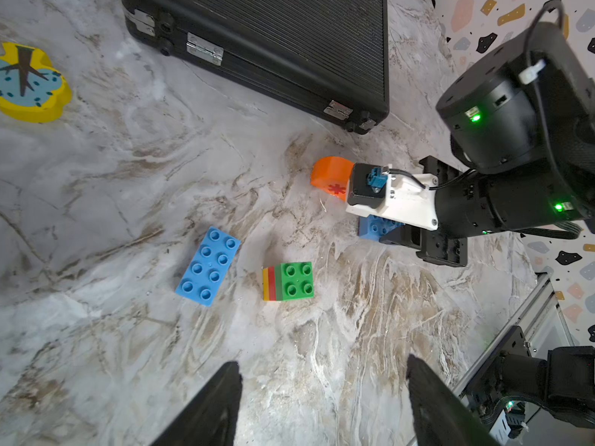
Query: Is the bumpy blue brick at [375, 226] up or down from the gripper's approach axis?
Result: down
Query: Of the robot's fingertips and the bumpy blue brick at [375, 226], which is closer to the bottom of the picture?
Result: The robot's fingertips.
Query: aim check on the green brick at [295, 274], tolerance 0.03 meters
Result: No.
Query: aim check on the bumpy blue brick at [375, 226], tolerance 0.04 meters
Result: No.
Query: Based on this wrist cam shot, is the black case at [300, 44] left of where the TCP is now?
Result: Yes.
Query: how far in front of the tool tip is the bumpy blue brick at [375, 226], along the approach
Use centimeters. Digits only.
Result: 23.9
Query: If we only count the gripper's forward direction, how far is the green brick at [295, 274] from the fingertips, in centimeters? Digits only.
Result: 12.8
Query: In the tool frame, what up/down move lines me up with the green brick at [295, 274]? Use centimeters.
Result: down: 5.4
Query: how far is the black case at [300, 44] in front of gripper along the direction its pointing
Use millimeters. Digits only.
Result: 280
